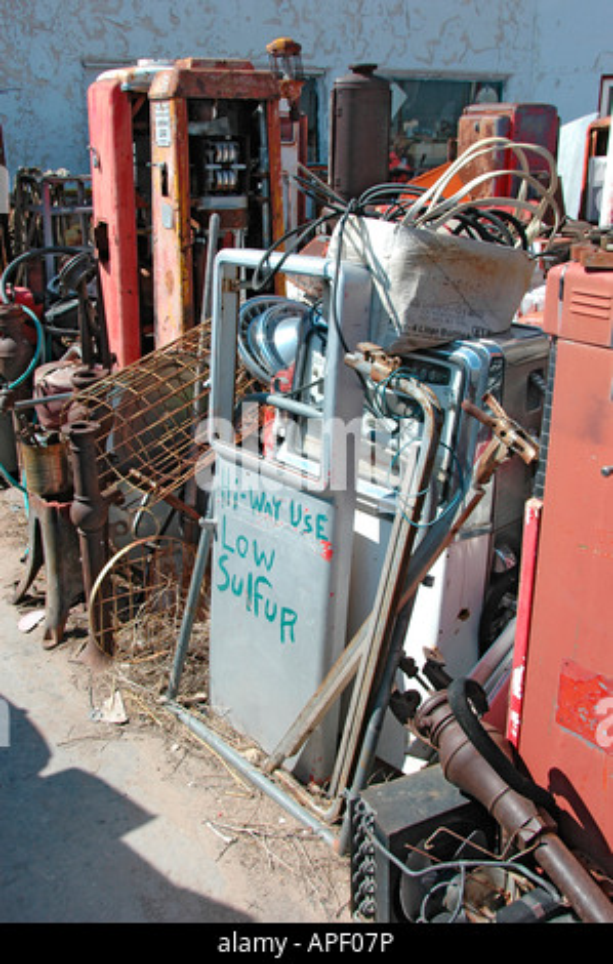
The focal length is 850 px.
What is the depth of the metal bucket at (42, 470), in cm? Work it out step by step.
Edge pixels: (48, 443), (48, 499)
Physical span ≈ 27.9 cm
Span in the image = 499 - 443 = 56 px
Depth = focal length * physical span / span in the image = 850 * 27.9 / 56 = 423.5 cm
